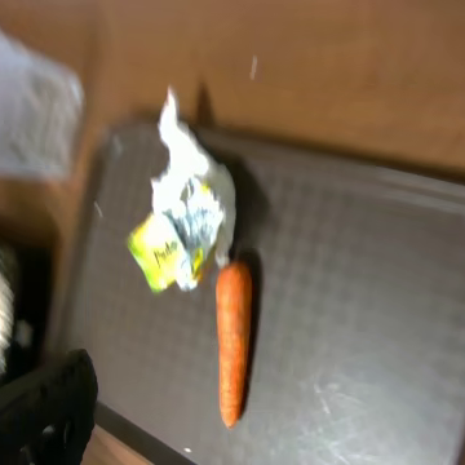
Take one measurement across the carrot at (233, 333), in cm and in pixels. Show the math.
Physical span ≈ 13.2 cm
Edges: (233, 262), (233, 424)
Span in the image = 424 - 262 = 162 px
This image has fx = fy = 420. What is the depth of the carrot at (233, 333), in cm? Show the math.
Depth = focal length × physical span / span in the image = 420 × 13.2 / 162 = 34.2 cm
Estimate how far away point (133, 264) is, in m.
0.411
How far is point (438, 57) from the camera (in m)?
0.300
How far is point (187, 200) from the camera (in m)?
0.347
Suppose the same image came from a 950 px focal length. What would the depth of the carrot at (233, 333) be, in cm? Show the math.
Depth = focal length × physical span / span in the image = 950 × 13.2 / 162 = 77.4 cm
